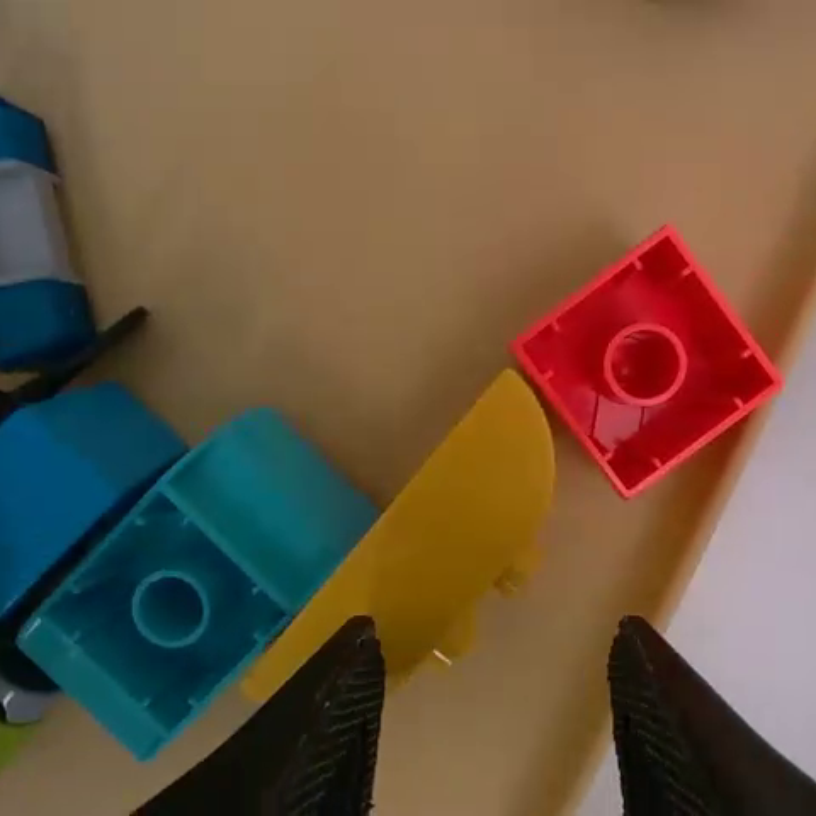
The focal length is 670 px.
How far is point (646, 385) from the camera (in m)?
0.113
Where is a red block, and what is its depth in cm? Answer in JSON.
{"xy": [646, 361], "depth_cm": 11.5}
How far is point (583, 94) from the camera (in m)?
0.126
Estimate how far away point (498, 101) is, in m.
0.126
